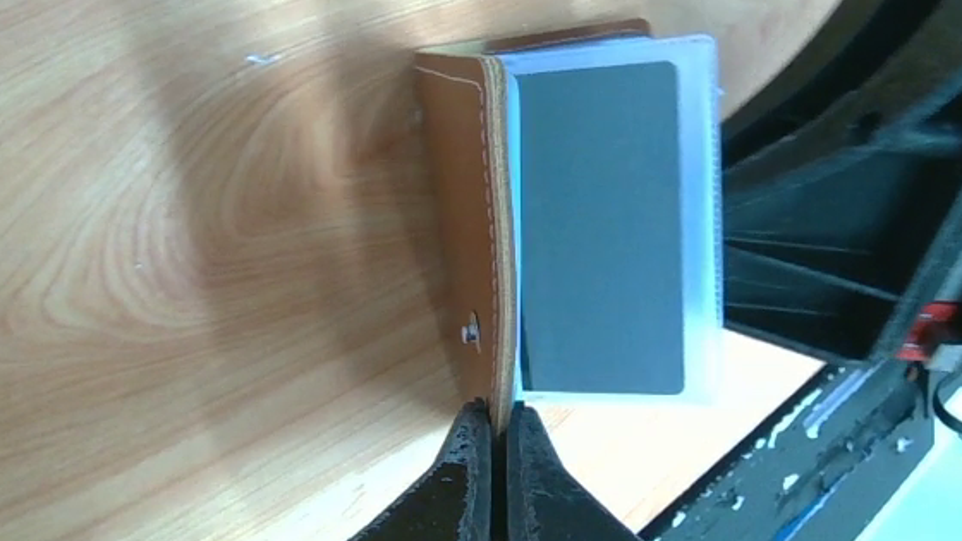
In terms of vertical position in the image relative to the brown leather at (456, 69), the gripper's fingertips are further down.
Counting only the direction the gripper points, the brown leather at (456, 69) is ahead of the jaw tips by 6 centimetres.
